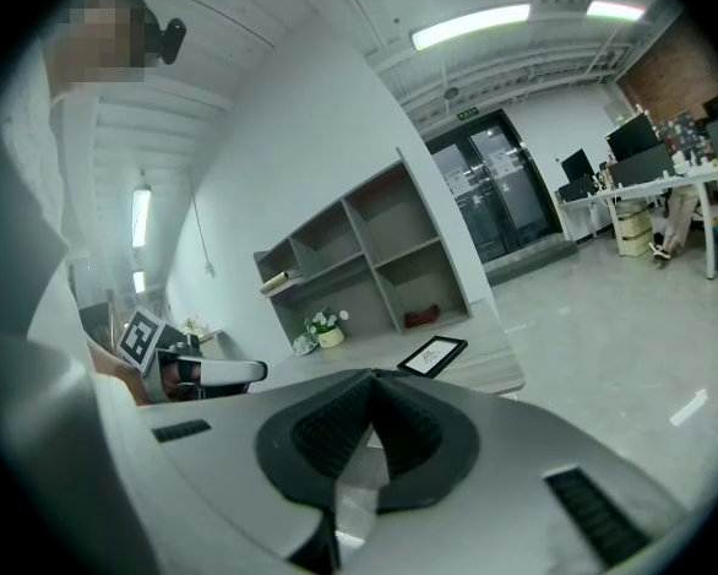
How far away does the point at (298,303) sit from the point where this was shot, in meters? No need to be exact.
roughly 1.04 m

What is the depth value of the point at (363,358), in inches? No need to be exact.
roughly 24 in

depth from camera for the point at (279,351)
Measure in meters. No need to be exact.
roughly 1.27 m

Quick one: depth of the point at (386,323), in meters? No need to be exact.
roughly 0.83 m

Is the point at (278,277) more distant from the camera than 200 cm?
no

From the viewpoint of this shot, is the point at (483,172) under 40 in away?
no

